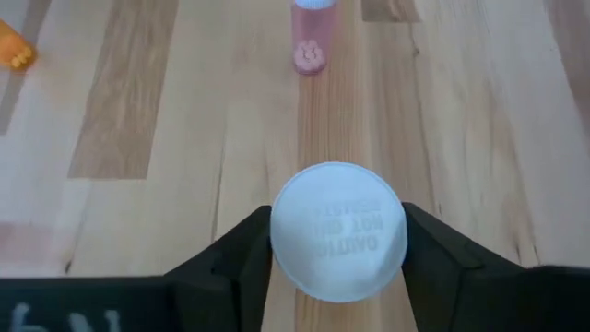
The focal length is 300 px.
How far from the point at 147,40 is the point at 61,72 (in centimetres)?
5.9

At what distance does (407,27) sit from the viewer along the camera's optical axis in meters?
0.21

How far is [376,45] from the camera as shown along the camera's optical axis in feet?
0.66

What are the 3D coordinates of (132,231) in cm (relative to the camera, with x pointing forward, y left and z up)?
(16.4, 9.1, -3.5)

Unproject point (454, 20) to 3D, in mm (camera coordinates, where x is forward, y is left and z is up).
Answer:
(208, -111, 104)

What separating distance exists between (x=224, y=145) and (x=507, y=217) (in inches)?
6.60

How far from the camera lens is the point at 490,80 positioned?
19.3cm

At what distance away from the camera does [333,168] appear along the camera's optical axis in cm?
10.2

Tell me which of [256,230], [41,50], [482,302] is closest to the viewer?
[482,302]

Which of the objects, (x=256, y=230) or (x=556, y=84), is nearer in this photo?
(x=256, y=230)

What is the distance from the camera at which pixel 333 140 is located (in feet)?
0.59

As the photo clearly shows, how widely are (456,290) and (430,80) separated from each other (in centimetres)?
16.1

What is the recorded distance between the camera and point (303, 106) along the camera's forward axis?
7.39 inches

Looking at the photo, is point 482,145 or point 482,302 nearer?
point 482,302

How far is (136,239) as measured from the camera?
0.534 ft

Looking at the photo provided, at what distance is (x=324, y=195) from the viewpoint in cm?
10.0

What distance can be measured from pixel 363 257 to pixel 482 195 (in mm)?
115

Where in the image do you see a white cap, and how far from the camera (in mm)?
(277,234), 97 mm
